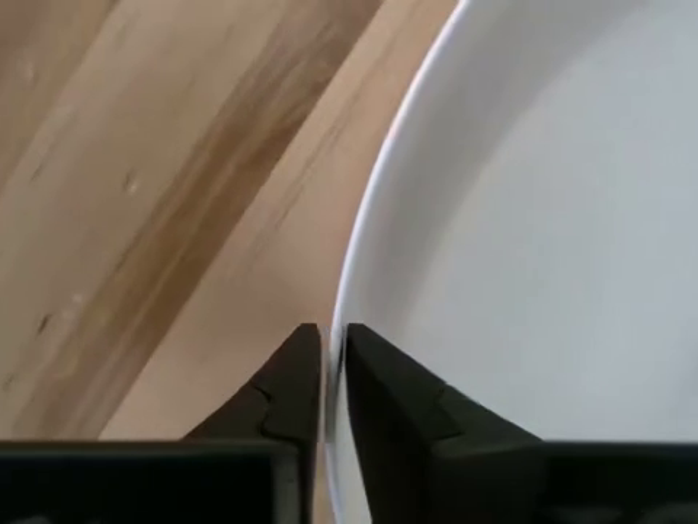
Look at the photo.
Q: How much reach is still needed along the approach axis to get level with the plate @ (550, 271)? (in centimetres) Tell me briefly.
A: 2.8 centimeters more.
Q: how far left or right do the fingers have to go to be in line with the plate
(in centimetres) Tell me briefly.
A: 6.1 centimeters right, approximately.
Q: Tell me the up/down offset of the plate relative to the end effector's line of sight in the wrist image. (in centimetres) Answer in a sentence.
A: It's 0.9 centimeters up.
